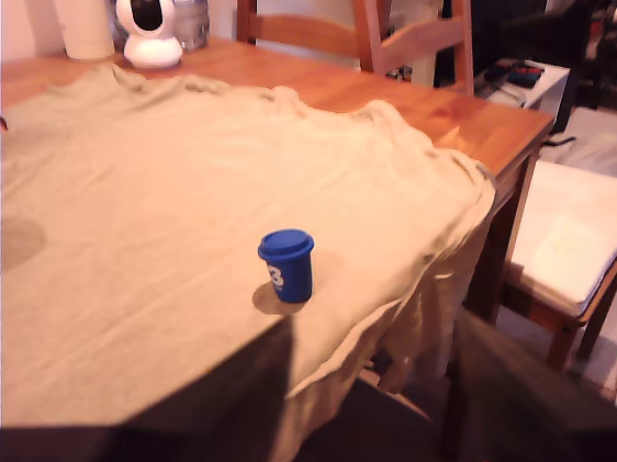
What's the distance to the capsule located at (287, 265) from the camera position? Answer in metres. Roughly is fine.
About 0.31 m.
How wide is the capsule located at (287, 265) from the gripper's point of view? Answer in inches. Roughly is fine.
About 1 in.
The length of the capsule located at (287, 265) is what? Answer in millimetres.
About 48 mm.
